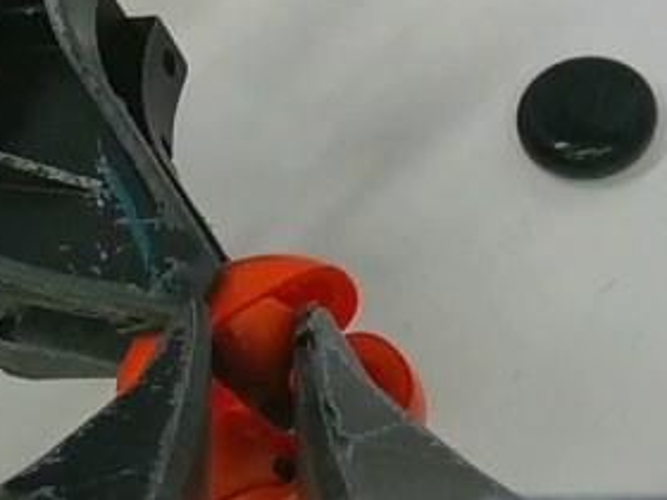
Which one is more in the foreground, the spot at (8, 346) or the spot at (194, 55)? spot at (8, 346)
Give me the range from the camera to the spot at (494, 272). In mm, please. 338
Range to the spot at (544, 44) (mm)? 377
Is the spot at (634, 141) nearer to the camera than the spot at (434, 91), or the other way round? spot at (634, 141)
